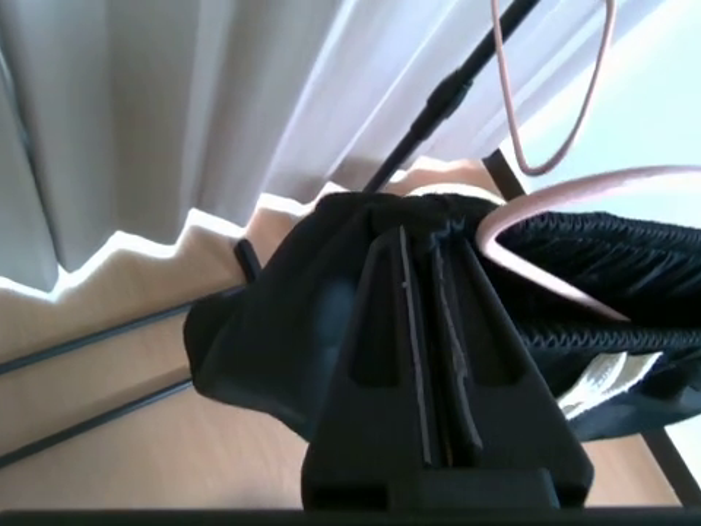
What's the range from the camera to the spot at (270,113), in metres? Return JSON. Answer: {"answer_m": 0.86}
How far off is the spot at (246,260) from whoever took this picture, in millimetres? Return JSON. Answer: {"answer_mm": 1221}
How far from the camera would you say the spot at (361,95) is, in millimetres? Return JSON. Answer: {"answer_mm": 928}
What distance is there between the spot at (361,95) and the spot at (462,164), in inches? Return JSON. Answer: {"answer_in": 32}
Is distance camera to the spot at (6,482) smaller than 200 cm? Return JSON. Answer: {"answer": true}
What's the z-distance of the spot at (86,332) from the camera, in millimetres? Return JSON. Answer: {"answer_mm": 1028}
